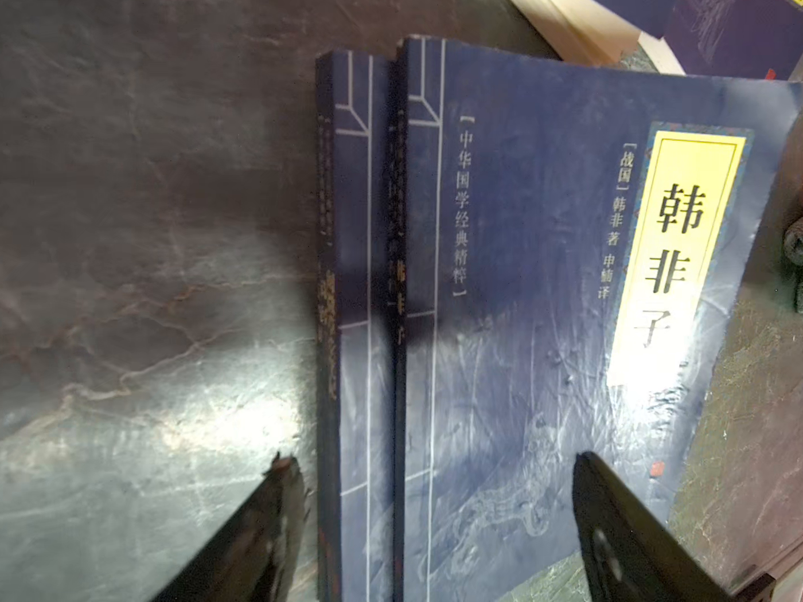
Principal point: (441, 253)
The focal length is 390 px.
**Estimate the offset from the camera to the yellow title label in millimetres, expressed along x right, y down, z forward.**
(83, -3, 135)

